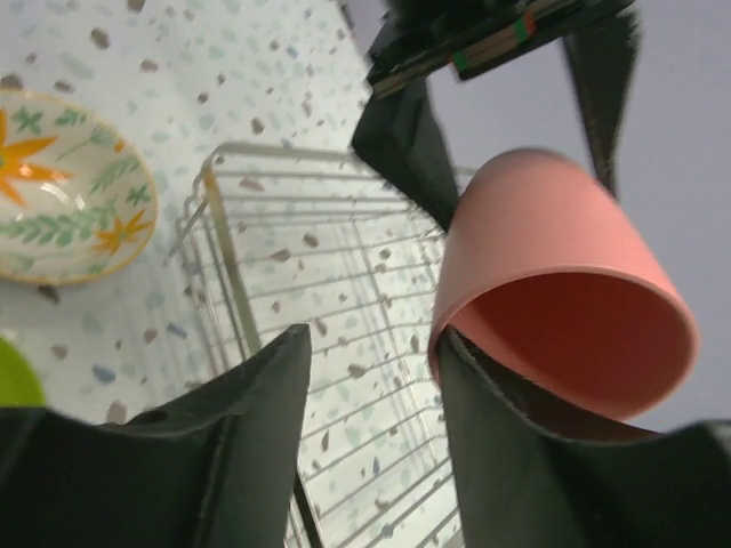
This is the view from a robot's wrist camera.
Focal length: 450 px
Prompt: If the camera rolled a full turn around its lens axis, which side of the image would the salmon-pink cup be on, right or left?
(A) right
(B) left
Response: A

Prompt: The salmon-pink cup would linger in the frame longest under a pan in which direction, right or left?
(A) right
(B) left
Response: A

